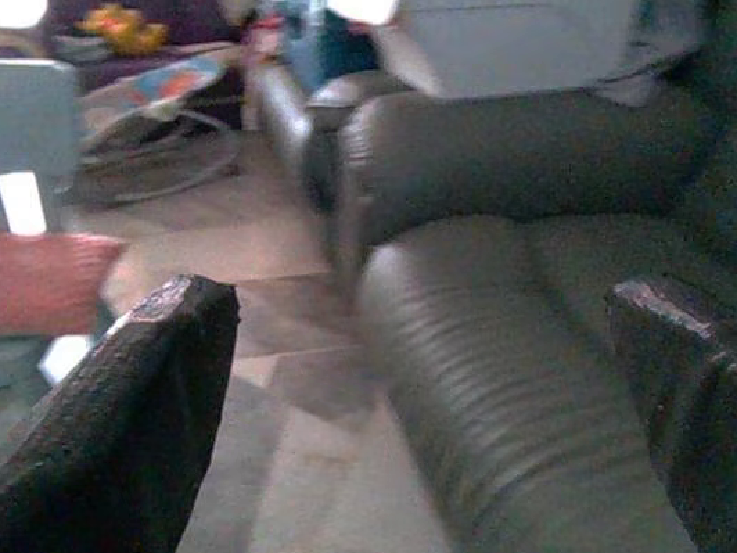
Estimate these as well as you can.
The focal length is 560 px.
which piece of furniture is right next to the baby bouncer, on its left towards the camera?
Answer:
a pale grey chair is next to it.
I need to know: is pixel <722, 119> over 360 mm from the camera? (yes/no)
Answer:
yes
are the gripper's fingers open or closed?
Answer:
open, spread apart
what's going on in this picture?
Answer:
a blurry view past two dark gripper fingers shows a living room with a dark leather sofa, a patterned floor and a baby bouncer in the background.
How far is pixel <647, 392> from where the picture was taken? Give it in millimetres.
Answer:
About 88 mm.
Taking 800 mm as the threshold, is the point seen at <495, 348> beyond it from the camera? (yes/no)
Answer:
no
